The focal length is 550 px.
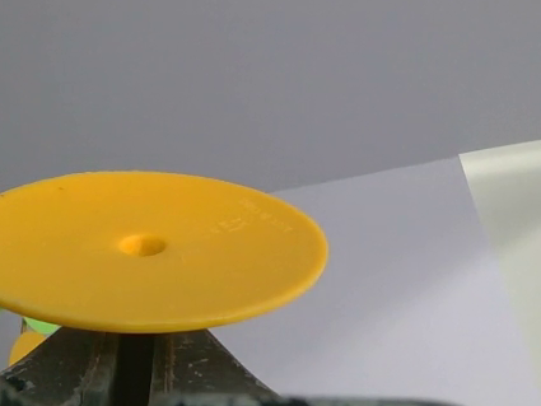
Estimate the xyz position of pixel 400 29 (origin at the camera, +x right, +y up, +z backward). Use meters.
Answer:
(0.146, 0.201, -0.680)

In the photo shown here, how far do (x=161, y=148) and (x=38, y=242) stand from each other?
0.710 m

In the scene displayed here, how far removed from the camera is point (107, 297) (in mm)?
84

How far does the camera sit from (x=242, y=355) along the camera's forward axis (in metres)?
0.818

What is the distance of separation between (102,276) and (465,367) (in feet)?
2.621

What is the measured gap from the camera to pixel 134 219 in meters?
0.115

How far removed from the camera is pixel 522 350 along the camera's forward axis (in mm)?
811

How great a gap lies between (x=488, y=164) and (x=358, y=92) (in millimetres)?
301

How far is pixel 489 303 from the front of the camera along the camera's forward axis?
839 mm

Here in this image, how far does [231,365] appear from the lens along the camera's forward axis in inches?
3.30

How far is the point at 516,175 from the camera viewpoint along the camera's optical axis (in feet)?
3.080

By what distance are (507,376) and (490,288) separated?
4.81 inches

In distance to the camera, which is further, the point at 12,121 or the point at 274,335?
the point at 274,335

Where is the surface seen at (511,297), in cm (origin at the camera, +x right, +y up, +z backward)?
(34.1, -13.7, -86.2)

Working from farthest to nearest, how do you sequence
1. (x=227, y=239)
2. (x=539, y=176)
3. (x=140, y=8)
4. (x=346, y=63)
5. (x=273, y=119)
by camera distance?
(x=539, y=176) > (x=273, y=119) > (x=346, y=63) > (x=140, y=8) > (x=227, y=239)

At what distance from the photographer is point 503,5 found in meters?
0.678

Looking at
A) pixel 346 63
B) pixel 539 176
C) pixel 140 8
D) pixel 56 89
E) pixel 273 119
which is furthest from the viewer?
pixel 539 176

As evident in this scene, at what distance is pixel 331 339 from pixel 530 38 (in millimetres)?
464

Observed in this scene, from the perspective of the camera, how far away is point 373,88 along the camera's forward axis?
0.761 meters

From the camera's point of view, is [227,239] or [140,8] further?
[140,8]

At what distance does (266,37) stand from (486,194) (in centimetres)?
46.8

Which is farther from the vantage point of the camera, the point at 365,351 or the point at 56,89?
the point at 365,351

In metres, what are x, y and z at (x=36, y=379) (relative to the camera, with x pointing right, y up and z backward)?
(-0.033, -0.025, -0.072)
